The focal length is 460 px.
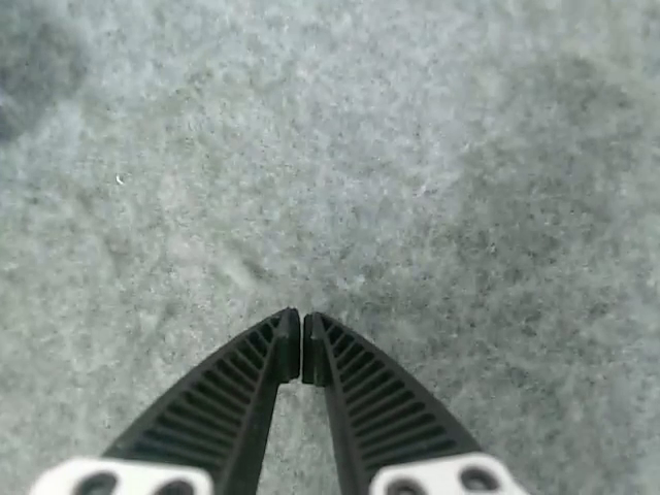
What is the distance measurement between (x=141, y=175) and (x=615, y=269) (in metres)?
0.146

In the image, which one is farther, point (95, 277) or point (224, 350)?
point (95, 277)

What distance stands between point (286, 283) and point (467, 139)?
71 mm

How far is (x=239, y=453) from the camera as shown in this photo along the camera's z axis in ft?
0.267

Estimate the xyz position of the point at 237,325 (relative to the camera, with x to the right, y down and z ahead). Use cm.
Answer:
(-3.1, 2.3, 13.8)

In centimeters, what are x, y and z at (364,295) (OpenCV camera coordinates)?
(0.7, 1.4, 13.9)

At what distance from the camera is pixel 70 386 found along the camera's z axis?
13.6 cm

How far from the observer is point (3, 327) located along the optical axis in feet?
0.451

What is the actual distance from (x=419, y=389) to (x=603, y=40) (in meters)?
0.129

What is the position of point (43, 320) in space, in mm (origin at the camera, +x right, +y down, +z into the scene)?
(-88, 21, 138)

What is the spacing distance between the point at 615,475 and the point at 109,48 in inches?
7.84

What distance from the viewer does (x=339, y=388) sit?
0.329 feet

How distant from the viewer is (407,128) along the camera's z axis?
145 mm

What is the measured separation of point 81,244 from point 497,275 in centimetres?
12.5

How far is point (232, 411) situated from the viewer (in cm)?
9.2

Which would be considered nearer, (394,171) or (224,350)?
(224,350)

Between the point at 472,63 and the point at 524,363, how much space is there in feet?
0.308

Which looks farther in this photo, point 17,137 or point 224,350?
point 17,137

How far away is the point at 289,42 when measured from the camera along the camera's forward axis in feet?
0.486

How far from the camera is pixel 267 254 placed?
0.461 ft

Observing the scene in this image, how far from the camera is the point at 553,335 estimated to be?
0.138 meters
